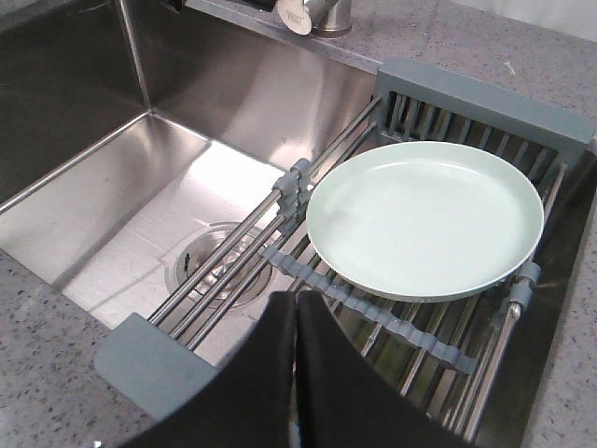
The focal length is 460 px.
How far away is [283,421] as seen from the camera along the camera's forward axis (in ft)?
0.208

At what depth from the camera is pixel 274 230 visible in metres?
0.374

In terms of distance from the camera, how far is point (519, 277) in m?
0.311

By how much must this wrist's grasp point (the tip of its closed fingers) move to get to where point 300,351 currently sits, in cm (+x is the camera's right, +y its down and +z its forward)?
(0.0, -0.1, -2.6)

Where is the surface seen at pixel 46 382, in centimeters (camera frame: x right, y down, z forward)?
(-13.2, 8.8, 24.1)

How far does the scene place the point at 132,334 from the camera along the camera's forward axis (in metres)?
0.257

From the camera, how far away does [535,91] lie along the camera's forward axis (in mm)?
439

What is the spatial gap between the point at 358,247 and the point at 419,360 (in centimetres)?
10.0

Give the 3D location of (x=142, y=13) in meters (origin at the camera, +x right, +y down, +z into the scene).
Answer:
(-0.210, -0.267, 0.617)

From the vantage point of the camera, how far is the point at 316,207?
1.327 feet

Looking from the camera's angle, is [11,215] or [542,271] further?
[11,215]

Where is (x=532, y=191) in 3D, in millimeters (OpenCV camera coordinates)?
(186, -17, 369)

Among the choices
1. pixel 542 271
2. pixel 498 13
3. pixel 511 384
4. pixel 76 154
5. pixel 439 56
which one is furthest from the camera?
pixel 76 154

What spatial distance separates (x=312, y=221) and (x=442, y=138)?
0.560 ft

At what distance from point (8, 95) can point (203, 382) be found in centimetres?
48.3

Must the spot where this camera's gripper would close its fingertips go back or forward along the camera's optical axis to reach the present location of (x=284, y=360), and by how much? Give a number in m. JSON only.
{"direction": "back", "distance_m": 0.037}

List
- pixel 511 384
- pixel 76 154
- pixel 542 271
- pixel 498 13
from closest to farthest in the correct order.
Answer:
pixel 511 384 → pixel 542 271 → pixel 498 13 → pixel 76 154

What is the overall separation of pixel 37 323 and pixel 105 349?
0.155ft

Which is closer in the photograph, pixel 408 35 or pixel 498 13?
pixel 408 35

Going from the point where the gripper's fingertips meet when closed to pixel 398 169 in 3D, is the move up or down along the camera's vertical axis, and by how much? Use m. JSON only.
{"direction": "up", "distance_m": 0.071}

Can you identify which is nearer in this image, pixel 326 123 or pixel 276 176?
pixel 326 123

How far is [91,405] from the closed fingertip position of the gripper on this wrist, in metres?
0.168

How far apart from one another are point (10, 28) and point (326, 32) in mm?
353

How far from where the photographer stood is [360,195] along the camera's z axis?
0.428m

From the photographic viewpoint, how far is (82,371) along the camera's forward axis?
0.805 ft

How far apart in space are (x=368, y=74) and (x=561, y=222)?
0.763 ft

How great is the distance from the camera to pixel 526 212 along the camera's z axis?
0.367 meters
